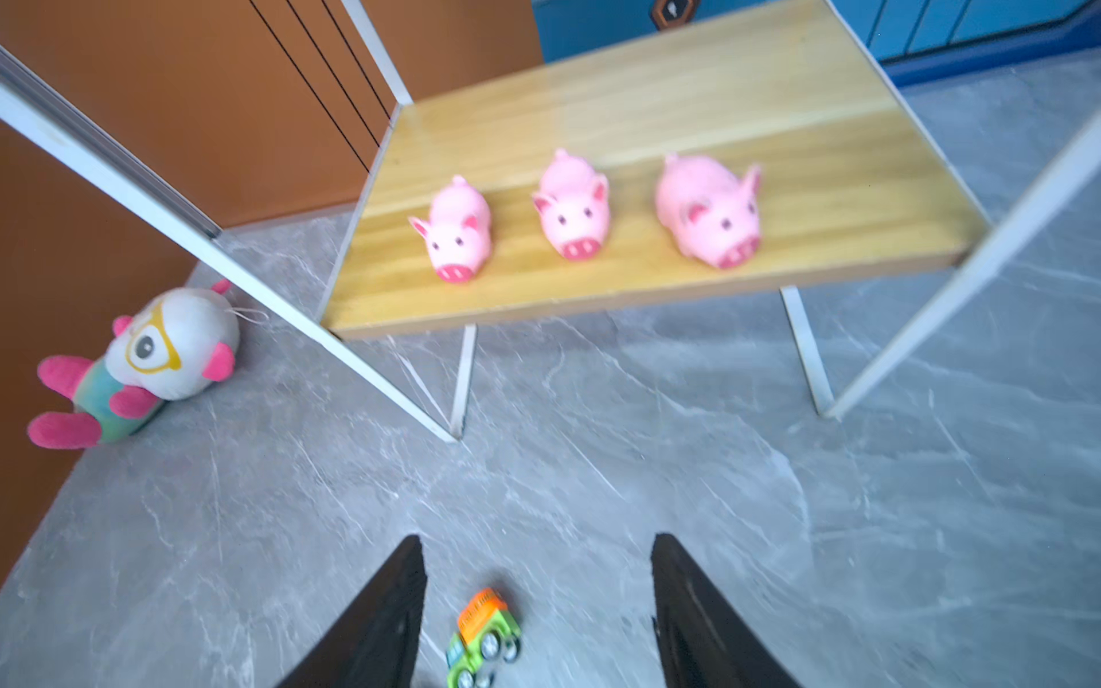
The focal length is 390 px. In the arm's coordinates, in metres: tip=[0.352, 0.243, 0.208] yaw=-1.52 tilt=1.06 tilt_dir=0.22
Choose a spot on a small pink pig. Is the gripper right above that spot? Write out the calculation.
Small pink pig: at (705, 204)
Where the gripper would land: (624, 584)
Offset right in the picture ≈ 0.060 m
Offset up in the picture ≈ 0.105 m
Picture right, in the arm's axes = (cos(yaw), sin(yaw)) = (cos(-1.52), sin(-1.52)) = (0.051, -0.999)
Picture up, in the arm's axes = (-sin(yaw), cos(yaw)) = (0.999, 0.051)
Move = offset right · picture right + offset up · picture up = 0.060 · (0.051, -0.999) + 0.105 · (0.999, 0.051) = (0.108, -0.055) m
Goal = tip + move = (0.352, 0.243) + (0.108, -0.055) = (0.460, 0.188) m
Length of the move = √(0.108² + (-0.055)²) = 0.121 m
Lined up (within 0.02 m)? 0.121 ≥ 0.02, so no
